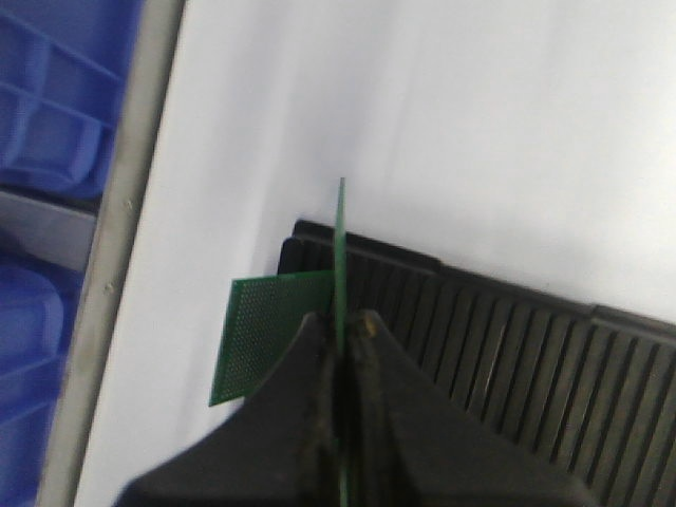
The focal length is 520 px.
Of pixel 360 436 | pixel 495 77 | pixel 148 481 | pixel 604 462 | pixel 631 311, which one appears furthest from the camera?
pixel 495 77

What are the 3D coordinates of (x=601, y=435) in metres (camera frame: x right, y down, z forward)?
(0.127, 0.099, 0.252)

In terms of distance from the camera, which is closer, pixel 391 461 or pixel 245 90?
pixel 391 461

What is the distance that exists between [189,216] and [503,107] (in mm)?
209

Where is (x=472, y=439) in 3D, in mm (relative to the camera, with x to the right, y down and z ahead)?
(17, 27, 68)

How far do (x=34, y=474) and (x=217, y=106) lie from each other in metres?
0.27

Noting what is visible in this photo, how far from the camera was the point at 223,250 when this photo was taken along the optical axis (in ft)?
1.12

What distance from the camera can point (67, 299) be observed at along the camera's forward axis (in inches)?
12.79

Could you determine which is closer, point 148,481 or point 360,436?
point 148,481

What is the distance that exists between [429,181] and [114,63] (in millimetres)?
200

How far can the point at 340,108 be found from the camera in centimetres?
32.3

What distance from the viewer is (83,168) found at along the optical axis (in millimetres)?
309

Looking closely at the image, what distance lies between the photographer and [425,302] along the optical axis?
0.27m

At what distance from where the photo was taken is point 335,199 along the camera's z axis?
323 millimetres

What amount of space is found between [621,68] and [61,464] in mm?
421

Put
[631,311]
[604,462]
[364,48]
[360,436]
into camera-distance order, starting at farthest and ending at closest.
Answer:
[364,48], [631,311], [604,462], [360,436]

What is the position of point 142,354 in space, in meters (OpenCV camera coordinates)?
(-0.133, 0.084, 0.353)

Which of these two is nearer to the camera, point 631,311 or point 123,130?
point 631,311

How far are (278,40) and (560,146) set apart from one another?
18.4cm

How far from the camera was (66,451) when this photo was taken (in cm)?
34.8

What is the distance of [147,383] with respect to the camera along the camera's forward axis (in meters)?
0.35

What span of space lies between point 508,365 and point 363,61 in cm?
19.5

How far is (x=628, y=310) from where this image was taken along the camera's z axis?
278 mm
